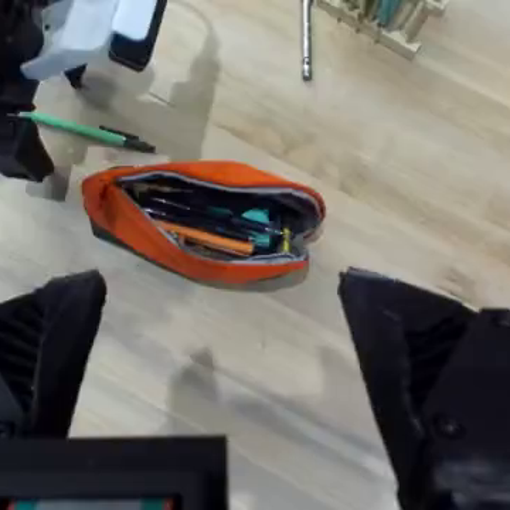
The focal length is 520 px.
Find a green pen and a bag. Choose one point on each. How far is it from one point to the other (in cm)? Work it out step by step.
Green pen: at (116, 139), depth ≈ 54.5 cm
Bag: at (220, 220), depth ≈ 50.5 cm
Gap in the image plane ≈ 13.9 cm
Depth gap = 54.5 - 50.5 = 4.0 cm
Distance = √(gap in the image plane² + depth gap²) = √(13.9² + 4.0²) = 14.5 cm
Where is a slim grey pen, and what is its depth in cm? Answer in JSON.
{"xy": [305, 64], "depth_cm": 57.4}
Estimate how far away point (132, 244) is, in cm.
49.5
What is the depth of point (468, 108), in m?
0.576
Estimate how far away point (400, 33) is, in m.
0.578
